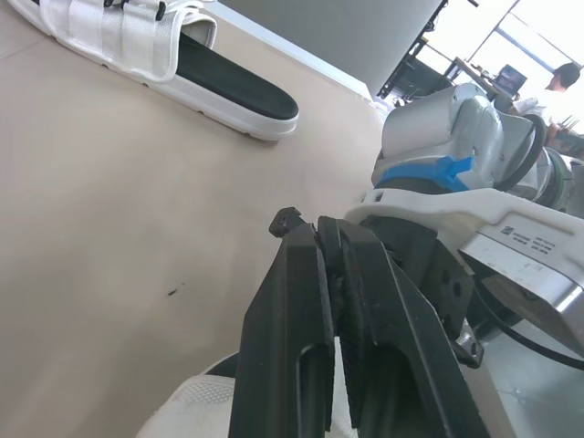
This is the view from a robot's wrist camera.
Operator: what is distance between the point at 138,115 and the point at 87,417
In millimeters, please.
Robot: Roughly 221 millimeters
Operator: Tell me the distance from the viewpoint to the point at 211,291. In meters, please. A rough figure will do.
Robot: Roughly 0.19 meters
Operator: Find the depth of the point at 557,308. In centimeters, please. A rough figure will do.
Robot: Roughly 10 centimeters
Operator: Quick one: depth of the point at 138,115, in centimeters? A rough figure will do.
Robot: Roughly 28 centimeters
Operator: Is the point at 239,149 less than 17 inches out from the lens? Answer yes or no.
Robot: Yes
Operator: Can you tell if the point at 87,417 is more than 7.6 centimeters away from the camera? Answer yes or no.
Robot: Yes
